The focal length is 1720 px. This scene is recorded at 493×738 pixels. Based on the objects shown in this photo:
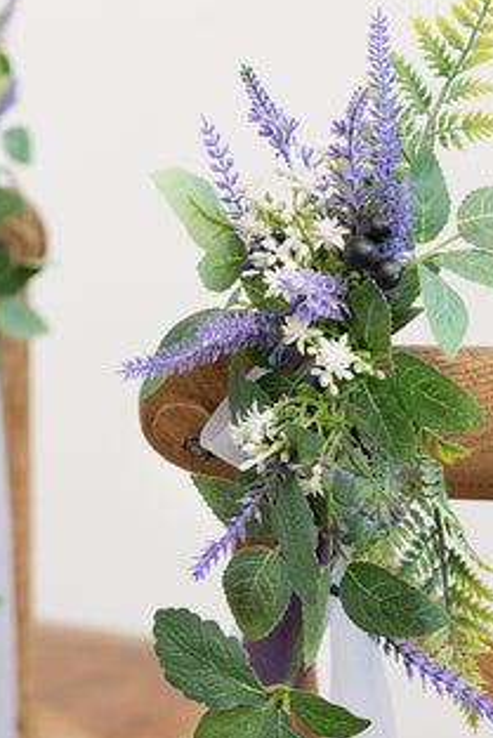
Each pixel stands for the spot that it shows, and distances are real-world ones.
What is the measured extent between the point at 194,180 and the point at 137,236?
2.47 meters

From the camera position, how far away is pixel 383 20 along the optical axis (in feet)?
2.03

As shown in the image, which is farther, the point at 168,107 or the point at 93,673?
the point at 168,107

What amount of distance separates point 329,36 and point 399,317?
98.8 inches

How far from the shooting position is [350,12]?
3127 millimetres

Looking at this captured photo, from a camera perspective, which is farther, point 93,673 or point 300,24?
point 300,24

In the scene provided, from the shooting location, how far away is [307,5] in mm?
3112

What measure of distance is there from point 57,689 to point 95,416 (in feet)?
5.08

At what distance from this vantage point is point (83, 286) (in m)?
3.15

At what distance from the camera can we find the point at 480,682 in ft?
2.12

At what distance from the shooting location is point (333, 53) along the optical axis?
3.15 m

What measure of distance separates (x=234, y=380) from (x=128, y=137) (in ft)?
8.24

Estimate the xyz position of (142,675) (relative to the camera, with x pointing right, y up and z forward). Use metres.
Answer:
(-0.10, -0.30, 1.69)

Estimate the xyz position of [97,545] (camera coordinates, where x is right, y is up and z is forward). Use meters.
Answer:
(-0.28, -0.33, 3.21)

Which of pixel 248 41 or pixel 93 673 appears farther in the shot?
pixel 248 41

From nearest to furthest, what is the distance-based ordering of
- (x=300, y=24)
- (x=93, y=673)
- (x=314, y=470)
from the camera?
(x=314, y=470)
(x=93, y=673)
(x=300, y=24)

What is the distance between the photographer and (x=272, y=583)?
65 centimetres

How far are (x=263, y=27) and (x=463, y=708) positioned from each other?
2.57 m

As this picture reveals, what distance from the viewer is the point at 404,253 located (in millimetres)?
669

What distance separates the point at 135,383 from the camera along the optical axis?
2.74 metres

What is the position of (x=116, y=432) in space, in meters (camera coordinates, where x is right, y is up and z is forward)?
(-0.24, -0.12, 3.17)

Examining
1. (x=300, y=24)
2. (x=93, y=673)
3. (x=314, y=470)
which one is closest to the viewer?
(x=314, y=470)

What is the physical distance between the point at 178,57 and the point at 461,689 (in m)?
2.58
